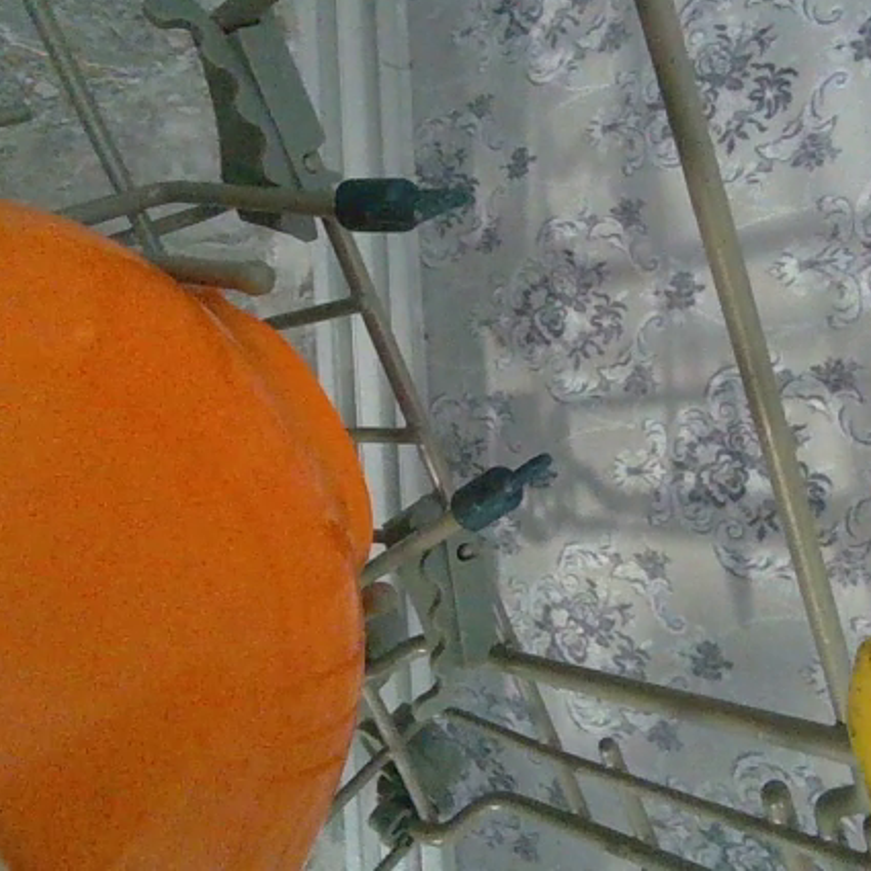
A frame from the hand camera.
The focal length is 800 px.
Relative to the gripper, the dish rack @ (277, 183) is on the left.
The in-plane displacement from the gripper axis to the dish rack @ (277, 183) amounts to 0.046 m left and 0.042 m up.
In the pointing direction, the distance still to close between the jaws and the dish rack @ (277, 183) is 0.080 m.
